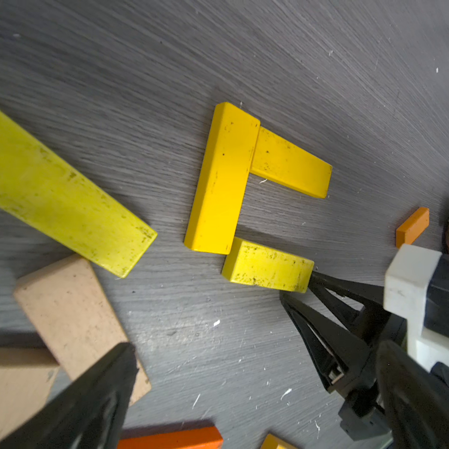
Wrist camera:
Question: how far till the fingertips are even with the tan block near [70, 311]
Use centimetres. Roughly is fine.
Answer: Roughly 3 cm.

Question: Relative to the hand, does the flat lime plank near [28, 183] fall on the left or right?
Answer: I'd say left.

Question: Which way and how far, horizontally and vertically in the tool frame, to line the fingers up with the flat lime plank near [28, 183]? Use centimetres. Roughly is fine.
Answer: The gripper should go 9 cm left and 5 cm up.

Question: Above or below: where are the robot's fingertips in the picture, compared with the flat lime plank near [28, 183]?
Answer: In the picture, the robot's fingertips are below the flat lime plank near [28, 183].

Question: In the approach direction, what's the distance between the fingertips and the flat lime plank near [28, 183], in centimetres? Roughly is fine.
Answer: 4 cm ahead.

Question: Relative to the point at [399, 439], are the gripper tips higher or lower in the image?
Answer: In the image, the gripper tips appear higher than the point at [399, 439].

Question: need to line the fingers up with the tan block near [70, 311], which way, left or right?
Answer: left

